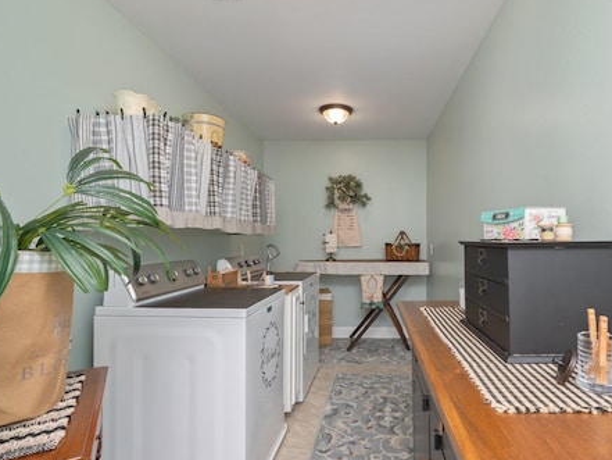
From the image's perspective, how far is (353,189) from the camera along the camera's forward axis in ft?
15.0

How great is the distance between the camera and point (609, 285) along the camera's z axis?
2.79 feet

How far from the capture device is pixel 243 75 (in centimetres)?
296

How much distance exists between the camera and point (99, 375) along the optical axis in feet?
3.82

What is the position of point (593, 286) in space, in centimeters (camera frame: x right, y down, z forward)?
(68, 13, 85)

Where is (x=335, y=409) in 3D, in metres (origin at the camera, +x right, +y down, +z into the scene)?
(0.22, 1.26, 2.74)

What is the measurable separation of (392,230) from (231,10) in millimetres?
3060

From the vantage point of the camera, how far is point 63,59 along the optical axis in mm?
1889

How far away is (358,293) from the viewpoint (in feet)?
15.3

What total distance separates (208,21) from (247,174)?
108 cm

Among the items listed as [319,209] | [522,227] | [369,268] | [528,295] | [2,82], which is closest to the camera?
[528,295]

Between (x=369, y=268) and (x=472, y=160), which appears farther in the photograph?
(x=369, y=268)

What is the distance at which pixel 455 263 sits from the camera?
9.64ft

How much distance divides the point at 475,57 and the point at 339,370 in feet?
8.97

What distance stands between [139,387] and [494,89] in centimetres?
226

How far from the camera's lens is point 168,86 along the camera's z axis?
2717 millimetres

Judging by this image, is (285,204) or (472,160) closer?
(472,160)

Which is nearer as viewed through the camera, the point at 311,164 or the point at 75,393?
the point at 75,393

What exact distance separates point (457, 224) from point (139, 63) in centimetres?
234

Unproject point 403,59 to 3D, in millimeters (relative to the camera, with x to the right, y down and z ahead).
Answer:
(646, -1108, 2555)

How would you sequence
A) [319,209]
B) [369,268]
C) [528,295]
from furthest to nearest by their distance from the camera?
[319,209] → [369,268] → [528,295]

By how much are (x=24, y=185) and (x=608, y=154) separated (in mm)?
2060

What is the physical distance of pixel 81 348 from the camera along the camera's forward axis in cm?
193
